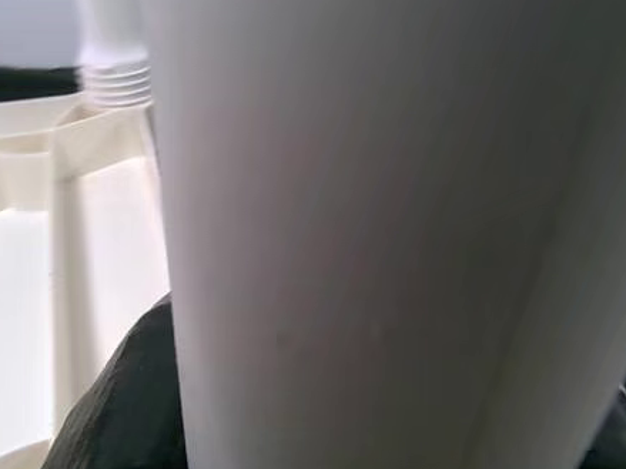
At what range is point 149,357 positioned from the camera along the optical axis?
0.215ft

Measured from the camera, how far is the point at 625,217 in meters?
0.055

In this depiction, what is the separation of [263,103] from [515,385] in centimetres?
3.6

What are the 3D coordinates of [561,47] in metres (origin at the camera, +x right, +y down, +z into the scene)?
(0.018, -0.013, 0.043)

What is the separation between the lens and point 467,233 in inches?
1.88

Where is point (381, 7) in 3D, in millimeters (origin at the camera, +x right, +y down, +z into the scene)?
(5, -17, 43)

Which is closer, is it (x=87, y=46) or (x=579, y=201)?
(x=579, y=201)

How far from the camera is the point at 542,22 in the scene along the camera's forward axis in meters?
0.042

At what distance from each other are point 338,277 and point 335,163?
10 millimetres

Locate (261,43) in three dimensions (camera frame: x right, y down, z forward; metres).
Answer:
(-0.004, -0.015, 0.046)

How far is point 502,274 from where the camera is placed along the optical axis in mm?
50

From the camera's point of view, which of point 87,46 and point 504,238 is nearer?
point 504,238

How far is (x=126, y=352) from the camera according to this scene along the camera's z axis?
0.068 m

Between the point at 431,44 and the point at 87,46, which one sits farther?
the point at 87,46

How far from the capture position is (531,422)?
0.059m

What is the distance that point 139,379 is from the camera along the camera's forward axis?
6.3 cm

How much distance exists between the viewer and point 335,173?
47mm

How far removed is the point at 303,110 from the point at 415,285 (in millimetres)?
18
